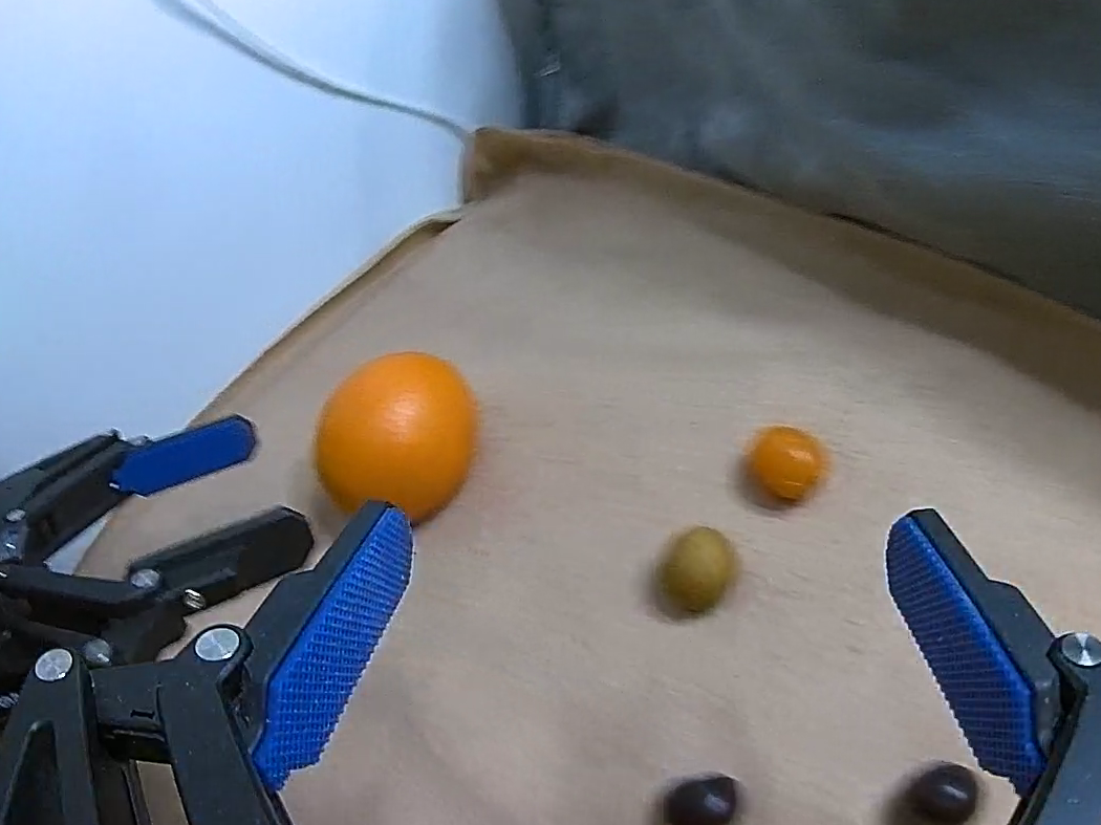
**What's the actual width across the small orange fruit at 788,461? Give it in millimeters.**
Close to 27 millimeters.

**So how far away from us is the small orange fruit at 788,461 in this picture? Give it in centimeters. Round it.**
Roughly 22 centimeters from the viewpoint.

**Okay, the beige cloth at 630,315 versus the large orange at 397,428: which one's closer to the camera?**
The large orange is nearer the lens.

